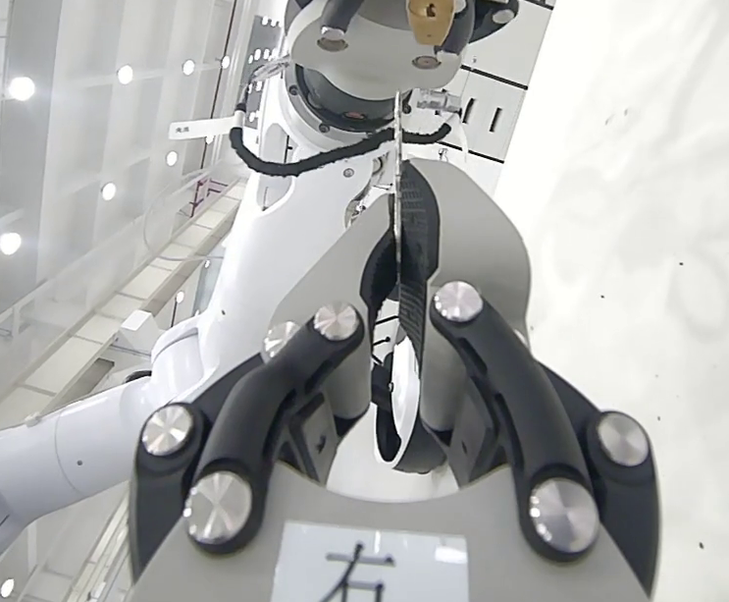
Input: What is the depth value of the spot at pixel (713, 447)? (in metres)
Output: 0.203 metres
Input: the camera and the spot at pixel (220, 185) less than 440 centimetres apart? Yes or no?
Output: No
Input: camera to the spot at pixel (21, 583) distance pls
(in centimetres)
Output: 505.7 centimetres
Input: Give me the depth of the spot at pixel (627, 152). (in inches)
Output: 11.5 inches
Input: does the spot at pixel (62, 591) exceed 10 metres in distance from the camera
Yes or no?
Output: No
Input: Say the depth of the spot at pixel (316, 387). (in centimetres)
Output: 8.4 centimetres
